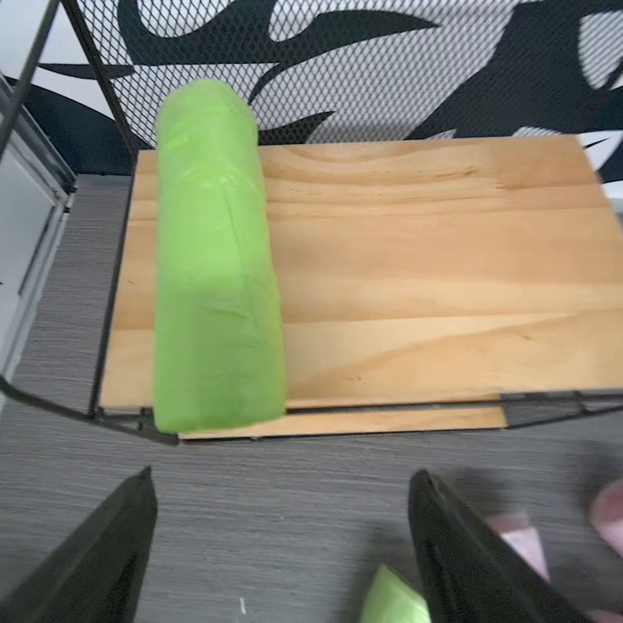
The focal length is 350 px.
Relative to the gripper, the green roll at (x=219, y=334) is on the left.
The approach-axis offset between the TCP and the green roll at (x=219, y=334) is 5 centimetres.
